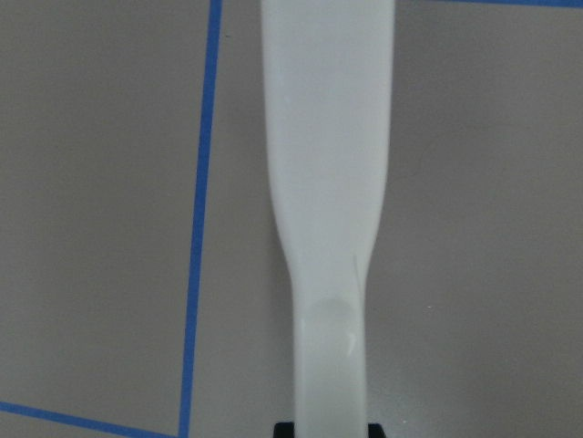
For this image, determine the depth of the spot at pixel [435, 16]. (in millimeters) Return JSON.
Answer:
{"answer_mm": 311}
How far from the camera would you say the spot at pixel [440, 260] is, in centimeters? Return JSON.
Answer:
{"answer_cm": 33.6}
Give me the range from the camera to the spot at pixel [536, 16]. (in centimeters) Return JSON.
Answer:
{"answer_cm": 30.1}
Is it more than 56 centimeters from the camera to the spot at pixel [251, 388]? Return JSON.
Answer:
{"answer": false}
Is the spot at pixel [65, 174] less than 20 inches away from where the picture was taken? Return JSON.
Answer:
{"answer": true}
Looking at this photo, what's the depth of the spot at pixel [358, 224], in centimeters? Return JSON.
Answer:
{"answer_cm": 16.7}
